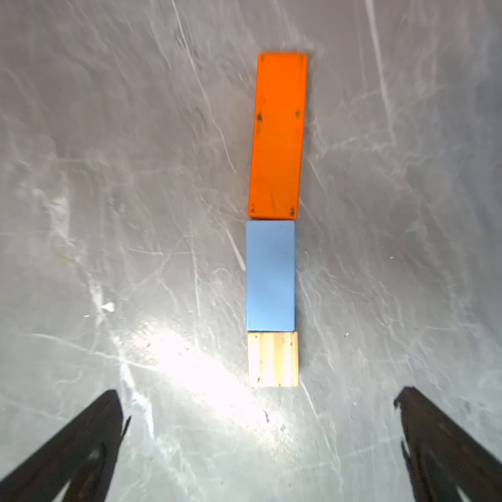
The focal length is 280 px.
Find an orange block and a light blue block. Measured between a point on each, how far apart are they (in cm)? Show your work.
Orange block: at (283, 68), depth: about 16.1 cm
Light blue block: at (268, 234), depth: about 16.3 cm
Offset in the image plane: about 8.9 cm
Depth offset = 16.3 - 16.1 = 0.2 cm
Distance = sqrt(offset in the image plane^2 + depth offset^2) = sqrt(8.9^2 + 0.2^2) = 8.9 cm
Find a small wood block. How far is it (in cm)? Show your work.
Position in the image: (271, 347)
Edge pixels: (272, 332), (274, 386)
Apparent size = sqrt((274 - 272)^2 + (386 - 332)^2) = 54 px
True size: about 3.0 cm
Distance = focal length * true size / apparent size = 280 * 3.0 / 54 = 15.6 cm
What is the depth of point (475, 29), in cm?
16.9
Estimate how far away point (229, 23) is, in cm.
17.7
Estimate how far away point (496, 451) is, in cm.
17.2
